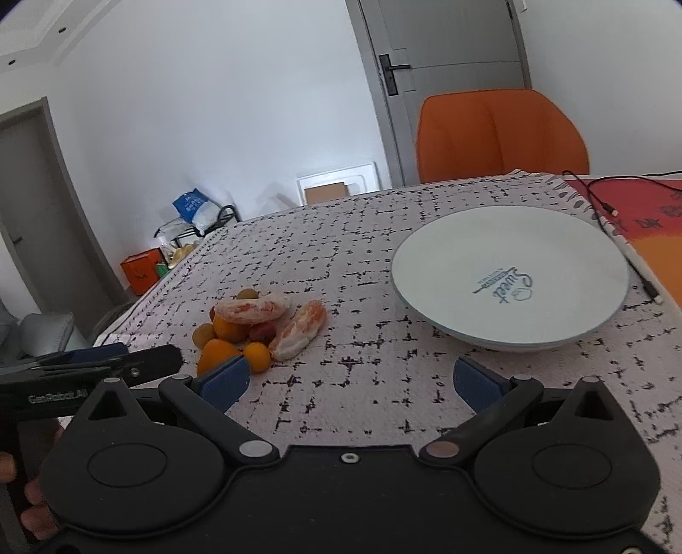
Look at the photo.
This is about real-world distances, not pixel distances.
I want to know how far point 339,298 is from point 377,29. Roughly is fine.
The distance of point 339,298 from point 377,29 is about 1.6 meters.

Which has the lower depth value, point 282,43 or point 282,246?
Looking at point 282,43 and point 282,246, what sits nearer the lens is point 282,246.

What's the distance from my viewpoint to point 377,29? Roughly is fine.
The z-distance from the camera to point 377,29 is 1.3 meters.

